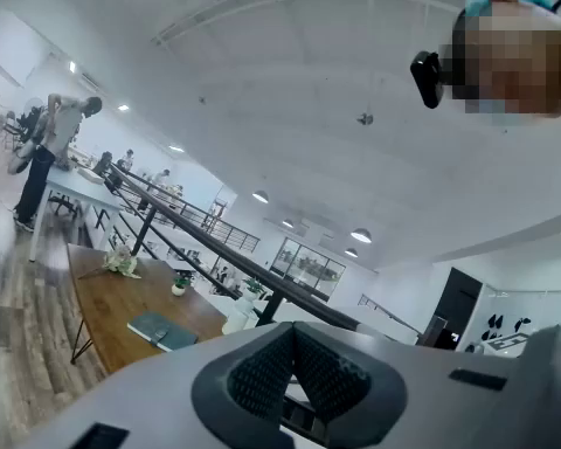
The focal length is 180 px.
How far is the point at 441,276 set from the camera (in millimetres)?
2605

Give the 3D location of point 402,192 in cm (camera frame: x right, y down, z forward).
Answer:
(247.0, -69.5, 314.4)

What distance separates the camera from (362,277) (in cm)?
591.6

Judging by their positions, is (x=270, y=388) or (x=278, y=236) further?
(x=278, y=236)

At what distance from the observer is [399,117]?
2069 mm

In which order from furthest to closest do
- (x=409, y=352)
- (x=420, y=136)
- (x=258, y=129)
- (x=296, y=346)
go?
(x=258, y=129)
(x=420, y=136)
(x=296, y=346)
(x=409, y=352)

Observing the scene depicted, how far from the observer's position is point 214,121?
4.10m

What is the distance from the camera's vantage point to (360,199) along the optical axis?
4.05m

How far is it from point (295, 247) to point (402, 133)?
531.0cm

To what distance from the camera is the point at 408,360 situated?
0.05 m

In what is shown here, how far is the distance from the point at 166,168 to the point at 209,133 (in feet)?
5.37

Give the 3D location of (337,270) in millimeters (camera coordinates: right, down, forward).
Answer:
(2122, 1724, 6280)

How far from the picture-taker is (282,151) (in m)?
4.15

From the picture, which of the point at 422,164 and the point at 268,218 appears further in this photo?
the point at 268,218

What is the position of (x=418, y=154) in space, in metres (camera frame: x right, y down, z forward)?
(2.221, -1.178, 2.336)

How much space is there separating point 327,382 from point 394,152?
3.44 metres

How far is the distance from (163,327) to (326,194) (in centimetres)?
461.9

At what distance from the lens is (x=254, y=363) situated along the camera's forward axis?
2.55 inches

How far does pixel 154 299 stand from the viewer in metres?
0.61

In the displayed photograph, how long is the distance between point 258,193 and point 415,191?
3.96 metres

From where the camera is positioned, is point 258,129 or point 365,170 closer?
point 365,170

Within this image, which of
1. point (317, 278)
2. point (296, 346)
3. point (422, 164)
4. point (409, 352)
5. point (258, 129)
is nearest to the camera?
point (409, 352)

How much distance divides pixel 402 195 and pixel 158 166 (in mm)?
6211
